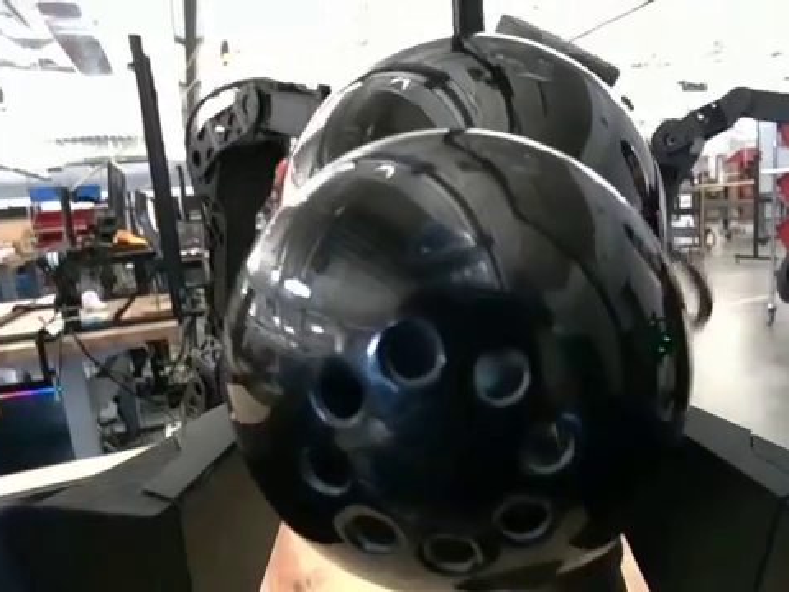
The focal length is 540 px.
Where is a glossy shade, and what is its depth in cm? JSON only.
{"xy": [457, 360], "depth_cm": 6.6}
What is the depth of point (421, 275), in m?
0.065
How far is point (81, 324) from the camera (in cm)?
198.5
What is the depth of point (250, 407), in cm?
7.1
